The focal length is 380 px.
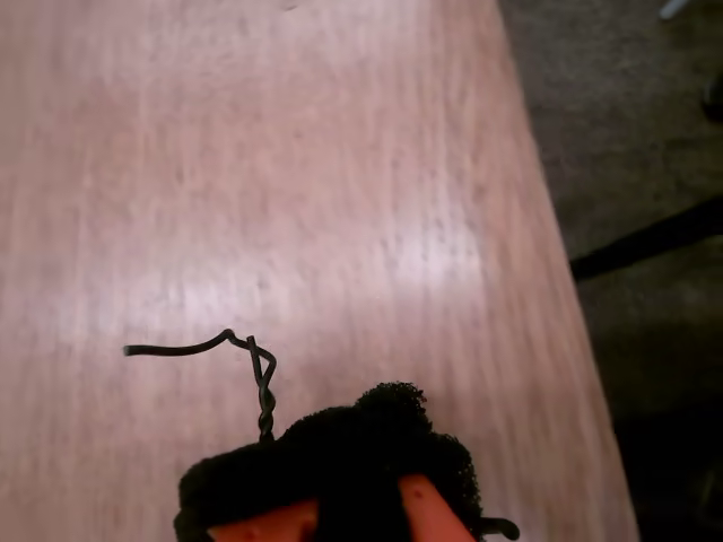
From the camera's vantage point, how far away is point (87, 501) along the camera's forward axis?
0.078m

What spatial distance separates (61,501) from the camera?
0.079 meters
